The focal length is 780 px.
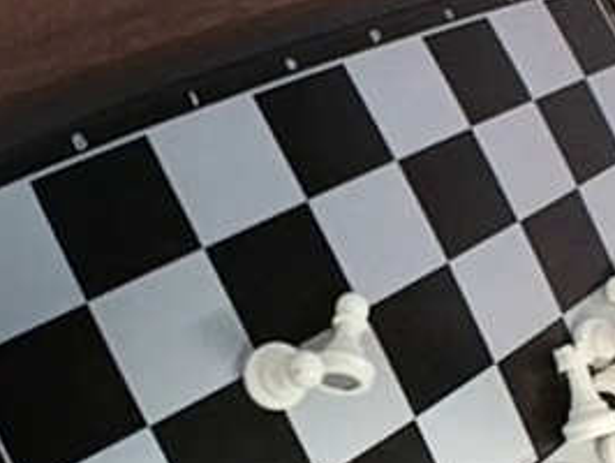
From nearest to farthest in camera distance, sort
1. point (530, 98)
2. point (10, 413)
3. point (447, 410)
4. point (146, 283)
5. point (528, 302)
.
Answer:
point (10, 413) < point (146, 283) < point (447, 410) < point (528, 302) < point (530, 98)

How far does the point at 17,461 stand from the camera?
155mm

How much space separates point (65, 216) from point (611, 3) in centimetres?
22.6

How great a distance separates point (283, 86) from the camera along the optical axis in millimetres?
208

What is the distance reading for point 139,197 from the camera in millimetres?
183

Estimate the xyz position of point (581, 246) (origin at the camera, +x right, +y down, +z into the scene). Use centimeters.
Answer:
(8.8, 0.4, 24.1)

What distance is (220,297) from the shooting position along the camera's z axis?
185mm

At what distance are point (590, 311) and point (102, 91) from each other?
16.1cm

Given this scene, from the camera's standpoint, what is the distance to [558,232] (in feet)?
0.780

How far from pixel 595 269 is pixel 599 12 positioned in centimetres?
10.5

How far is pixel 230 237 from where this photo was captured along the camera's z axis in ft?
0.624

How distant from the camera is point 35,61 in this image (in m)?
0.198

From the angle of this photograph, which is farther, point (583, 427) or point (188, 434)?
point (583, 427)

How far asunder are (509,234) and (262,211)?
3.11 inches

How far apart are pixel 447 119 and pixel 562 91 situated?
5.5 centimetres

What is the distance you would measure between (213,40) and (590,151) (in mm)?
130

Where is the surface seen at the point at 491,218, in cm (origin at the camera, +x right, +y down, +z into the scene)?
(5.4, -0.4, 22.7)

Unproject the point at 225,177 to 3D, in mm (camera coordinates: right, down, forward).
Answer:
(-20, -14, 194)

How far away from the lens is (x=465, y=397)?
207 mm

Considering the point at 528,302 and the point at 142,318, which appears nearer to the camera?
the point at 142,318

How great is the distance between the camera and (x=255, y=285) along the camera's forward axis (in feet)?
0.622

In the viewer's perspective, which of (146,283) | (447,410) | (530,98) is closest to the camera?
(146,283)
